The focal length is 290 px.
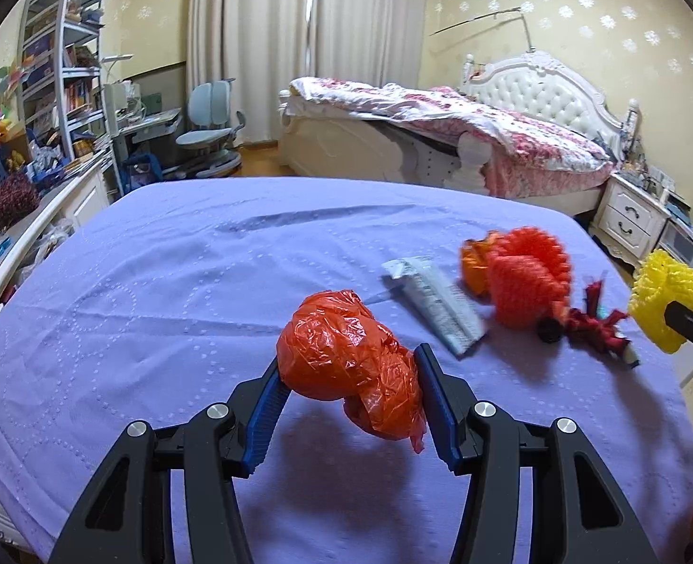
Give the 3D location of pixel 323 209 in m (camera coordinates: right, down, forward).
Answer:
(-0.026, -0.079, 0.313)

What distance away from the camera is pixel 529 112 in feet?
6.058

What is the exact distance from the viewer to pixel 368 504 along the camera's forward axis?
10.6 centimetres

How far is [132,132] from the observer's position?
1.277 meters

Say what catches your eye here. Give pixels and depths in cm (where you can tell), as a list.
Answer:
- red foam net [527, 276]
- orange wrapper [472, 267]: 21.4 cm
- purple cloth [160, 296]: 20.2 cm
- silver wrapper [432, 304]: 19.1 cm
- crumpled orange plastic bag [350, 367]: 9.1 cm
- red wrapper [596, 323]: 16.8 cm

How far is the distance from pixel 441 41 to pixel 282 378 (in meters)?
3.784

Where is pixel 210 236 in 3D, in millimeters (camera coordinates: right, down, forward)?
(-137, -46, 269)

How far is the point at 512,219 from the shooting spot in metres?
0.326

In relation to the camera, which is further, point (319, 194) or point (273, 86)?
point (273, 86)

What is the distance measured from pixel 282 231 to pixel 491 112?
1.695 metres

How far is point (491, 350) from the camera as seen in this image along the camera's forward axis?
0.177 m

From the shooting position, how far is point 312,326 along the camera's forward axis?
99 mm

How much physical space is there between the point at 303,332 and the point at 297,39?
295.0 cm

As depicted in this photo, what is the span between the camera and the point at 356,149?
1151 millimetres

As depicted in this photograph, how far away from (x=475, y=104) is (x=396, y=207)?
189.0cm

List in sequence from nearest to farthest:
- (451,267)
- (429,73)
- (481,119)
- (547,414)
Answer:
1. (547,414)
2. (451,267)
3. (481,119)
4. (429,73)

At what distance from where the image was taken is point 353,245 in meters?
0.268

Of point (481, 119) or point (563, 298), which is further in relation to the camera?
point (481, 119)
